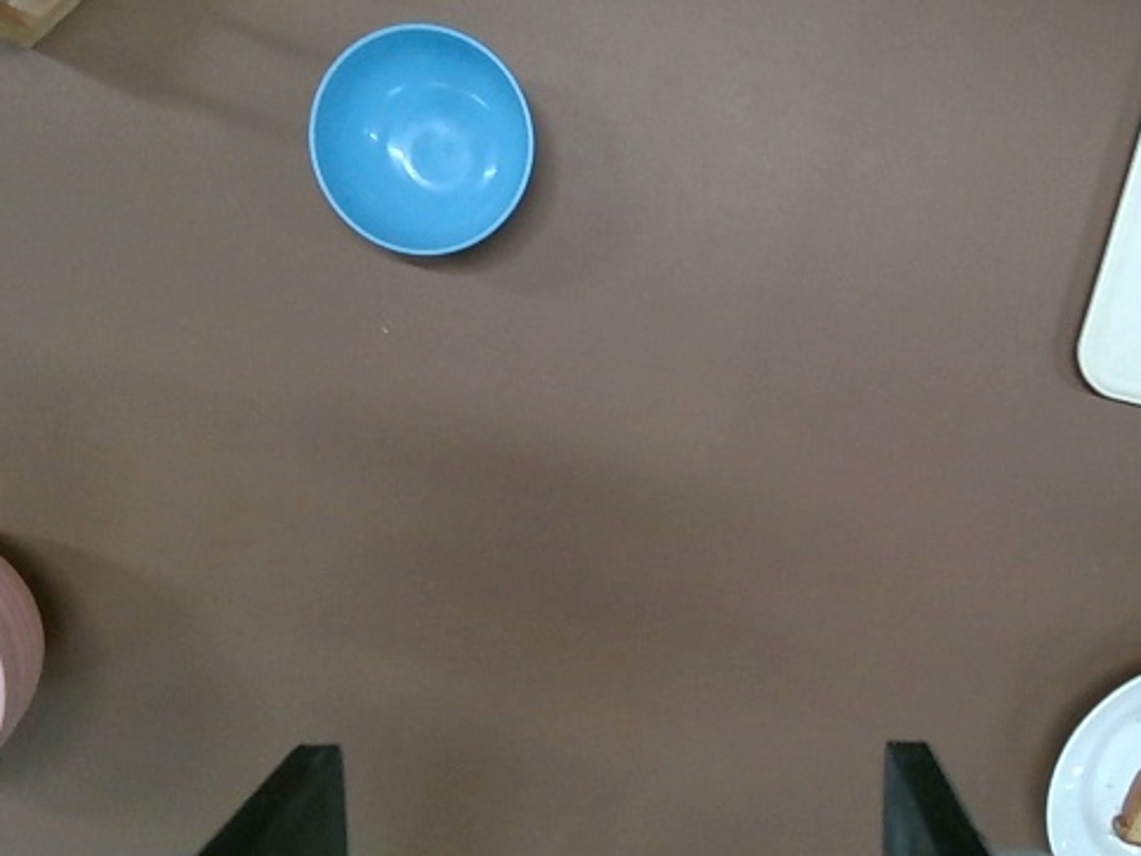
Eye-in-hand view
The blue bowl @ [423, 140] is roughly 13.5 centimeters across.
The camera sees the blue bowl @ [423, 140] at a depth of 57.9 centimeters.
